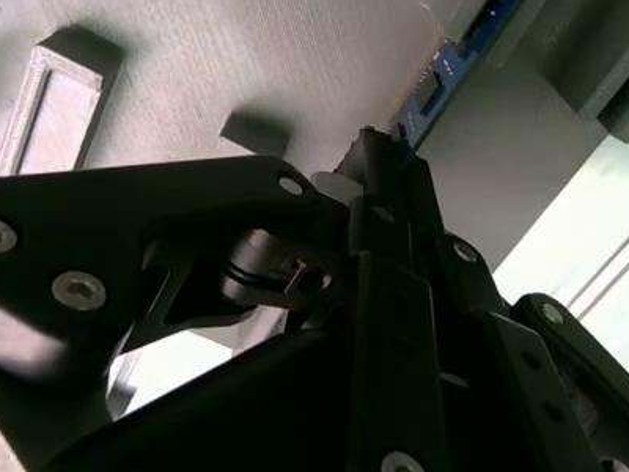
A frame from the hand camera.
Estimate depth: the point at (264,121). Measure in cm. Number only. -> 16.5
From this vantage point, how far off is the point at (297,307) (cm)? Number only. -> 11.5
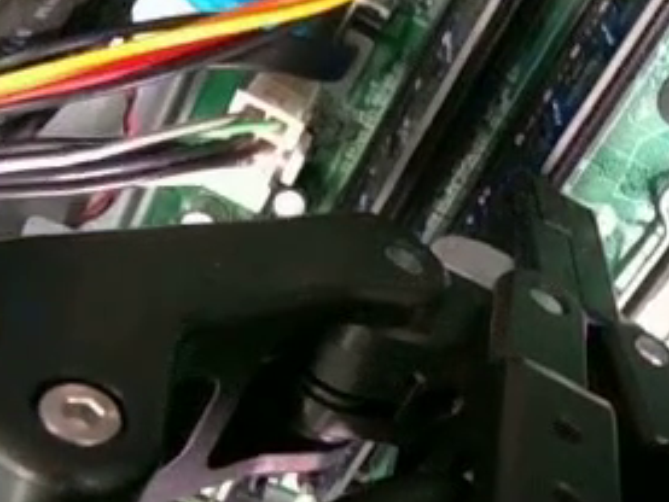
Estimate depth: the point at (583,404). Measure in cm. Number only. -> 9.7
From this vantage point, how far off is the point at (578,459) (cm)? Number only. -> 8.7
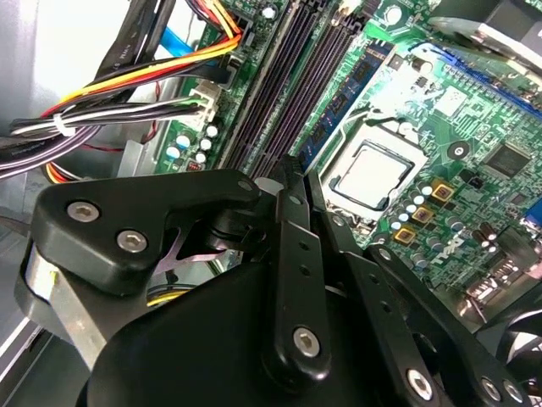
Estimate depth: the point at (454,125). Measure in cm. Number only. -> 18.6
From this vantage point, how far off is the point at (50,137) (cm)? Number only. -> 14.3
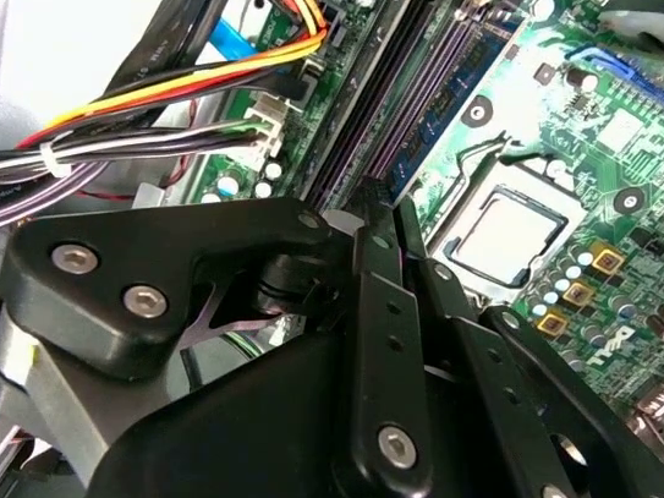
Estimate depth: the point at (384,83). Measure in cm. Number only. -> 16.5
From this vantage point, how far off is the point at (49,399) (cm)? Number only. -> 7.4
